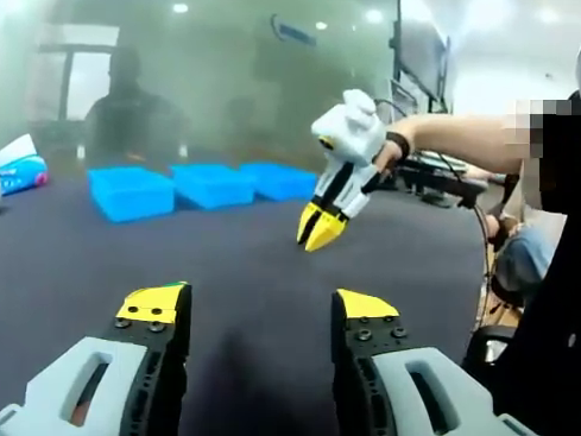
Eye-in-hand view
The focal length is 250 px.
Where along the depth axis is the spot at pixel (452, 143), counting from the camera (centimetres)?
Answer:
29.3 cm
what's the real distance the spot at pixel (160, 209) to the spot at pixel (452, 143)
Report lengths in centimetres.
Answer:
45.2 cm
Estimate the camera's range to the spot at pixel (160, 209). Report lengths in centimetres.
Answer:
36.5 cm
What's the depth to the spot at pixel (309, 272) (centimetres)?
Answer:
28.7 cm
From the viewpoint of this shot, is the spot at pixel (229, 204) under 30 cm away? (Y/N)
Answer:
N
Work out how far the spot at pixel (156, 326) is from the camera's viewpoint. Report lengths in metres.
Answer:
0.073 m
